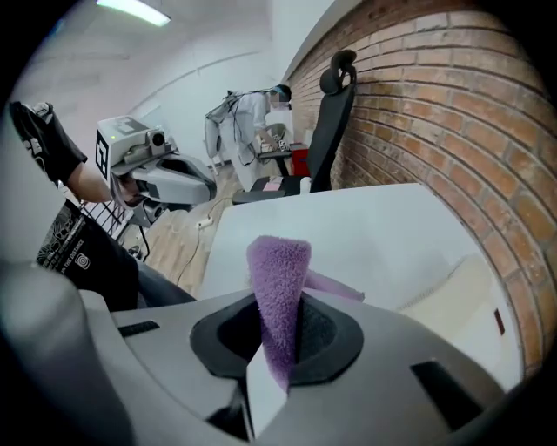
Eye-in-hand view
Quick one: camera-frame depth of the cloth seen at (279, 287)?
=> Roughly 0.074 m from the viewpoint.
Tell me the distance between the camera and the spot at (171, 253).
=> 1.216 m, roughly.
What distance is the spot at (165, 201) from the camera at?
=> Around 0.118 m.
